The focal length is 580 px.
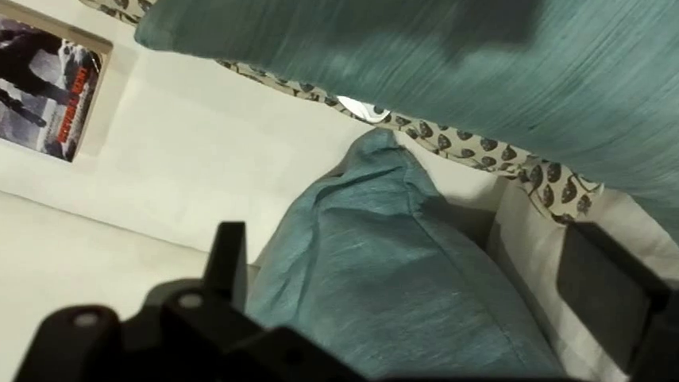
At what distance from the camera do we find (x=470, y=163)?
480 millimetres

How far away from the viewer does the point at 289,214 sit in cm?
55.6

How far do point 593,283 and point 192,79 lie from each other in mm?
420

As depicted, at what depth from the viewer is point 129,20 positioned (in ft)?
1.301

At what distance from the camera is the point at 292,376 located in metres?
0.087

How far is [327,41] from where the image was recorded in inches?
10.94

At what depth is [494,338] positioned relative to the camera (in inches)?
15.90

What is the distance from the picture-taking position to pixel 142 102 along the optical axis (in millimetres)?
506

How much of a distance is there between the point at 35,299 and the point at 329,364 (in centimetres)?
58.4

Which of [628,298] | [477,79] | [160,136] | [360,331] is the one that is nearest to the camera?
[628,298]

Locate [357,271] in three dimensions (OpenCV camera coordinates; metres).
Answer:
(0.014, 0.066, 0.480)

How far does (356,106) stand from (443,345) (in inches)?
7.27

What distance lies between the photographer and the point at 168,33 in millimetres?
286

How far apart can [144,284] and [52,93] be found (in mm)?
216

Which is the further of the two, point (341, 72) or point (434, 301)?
point (434, 301)

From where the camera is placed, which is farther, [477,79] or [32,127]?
[32,127]

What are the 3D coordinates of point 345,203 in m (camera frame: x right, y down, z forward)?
(0.005, 0.012, 0.533)

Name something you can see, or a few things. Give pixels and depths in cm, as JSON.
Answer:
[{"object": "blue pillow", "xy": [398, 276], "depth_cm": 47.0}]
